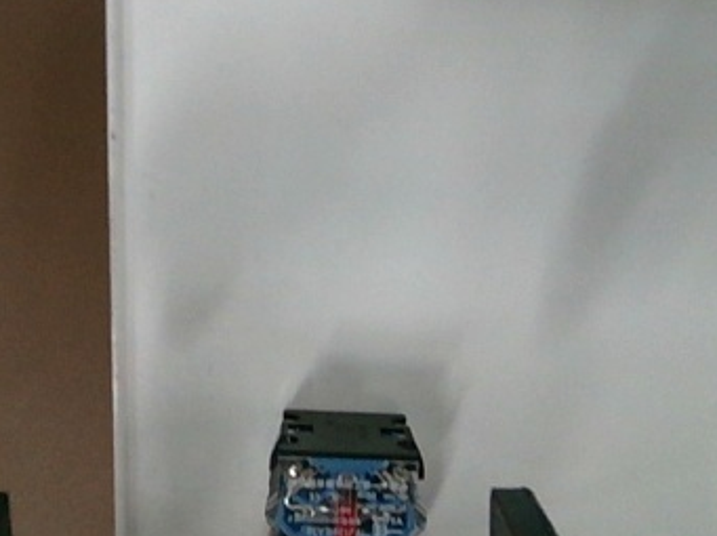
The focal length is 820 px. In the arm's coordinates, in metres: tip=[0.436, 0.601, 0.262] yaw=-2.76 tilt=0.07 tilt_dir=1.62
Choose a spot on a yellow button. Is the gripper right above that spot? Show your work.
Yellow button: pixel (345, 511)
Spot straight below the gripper: (269, 386)
Offset right in the image ≈ 0.020 m
Offset up in the image ≈ -0.015 m
Image right, in the arm's axes = (cos(yaw), sin(yaw)) = (cos(-2.76), sin(-2.76)) = (-0.928, -0.372)
Image up, in the arm's axes = (-sin(yaw), cos(yaw)) = (0.372, -0.928)
Move = offset right × image right + offset up × image up = 0.020 × (-0.928, -0.372) + (-0.015) × (0.372, -0.928) = (-0.024, 0.006) m
New position = tip + move = (0.436, 0.601) + (-0.024, 0.006) = (0.412, 0.607) m
Length of the move = √((-0.024)² + 0.006²) = 0.025 m
Lined up (within 0.02 m)? 0.025 ≥ 0.02, so no
